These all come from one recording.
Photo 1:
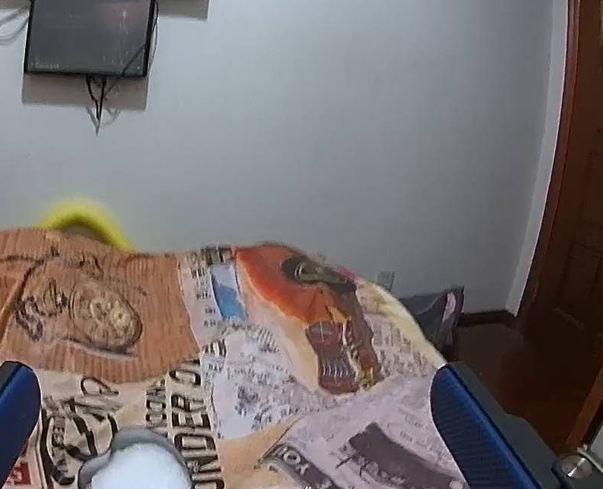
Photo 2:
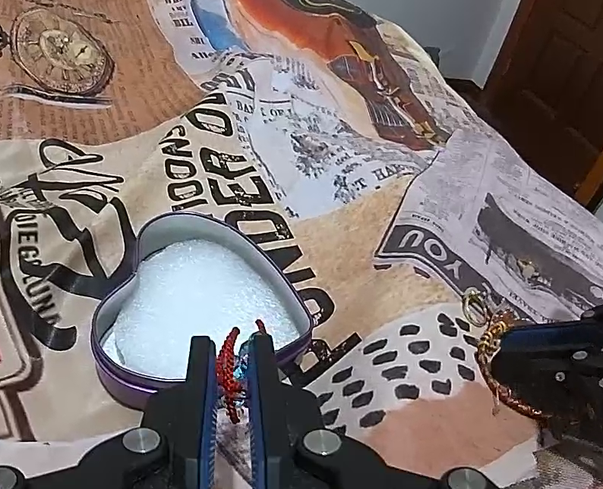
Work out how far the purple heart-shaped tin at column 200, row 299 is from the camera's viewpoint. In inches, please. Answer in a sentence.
That's 8.8 inches.
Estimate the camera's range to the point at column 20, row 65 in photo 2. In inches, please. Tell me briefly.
Roughly 15.3 inches.
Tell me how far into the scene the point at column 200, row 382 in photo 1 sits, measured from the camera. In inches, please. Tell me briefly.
Somewhere near 21.1 inches.
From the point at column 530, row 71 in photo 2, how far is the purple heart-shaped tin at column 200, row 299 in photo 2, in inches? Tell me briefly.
Estimated: 83.6 inches.
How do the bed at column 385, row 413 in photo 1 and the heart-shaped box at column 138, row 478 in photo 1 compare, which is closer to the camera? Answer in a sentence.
The heart-shaped box is nearer the lens.
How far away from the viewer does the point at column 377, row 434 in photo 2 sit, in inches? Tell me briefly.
Approximately 7.0 inches.
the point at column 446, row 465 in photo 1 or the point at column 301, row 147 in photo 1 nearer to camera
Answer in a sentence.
It's the point at column 446, row 465 in photo 1.
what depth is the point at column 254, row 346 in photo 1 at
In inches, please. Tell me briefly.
Close to 25.2 inches.
